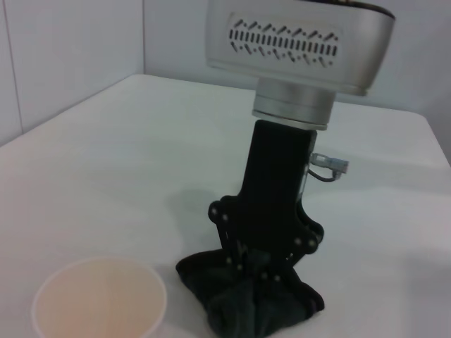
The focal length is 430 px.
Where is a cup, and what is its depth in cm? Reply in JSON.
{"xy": [99, 307], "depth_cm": 27.0}
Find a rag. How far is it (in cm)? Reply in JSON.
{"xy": [256, 307], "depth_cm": 32.2}
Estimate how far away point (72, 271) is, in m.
0.26
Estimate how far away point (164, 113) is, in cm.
74.1
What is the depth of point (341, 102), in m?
0.88
